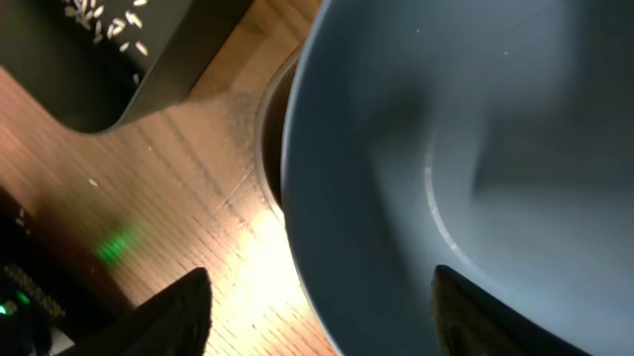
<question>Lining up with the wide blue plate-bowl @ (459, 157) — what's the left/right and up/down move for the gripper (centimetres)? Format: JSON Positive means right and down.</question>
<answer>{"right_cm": 6, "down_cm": -3}</answer>
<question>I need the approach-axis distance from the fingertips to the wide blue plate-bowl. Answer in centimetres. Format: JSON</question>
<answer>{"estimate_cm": 5}</answer>
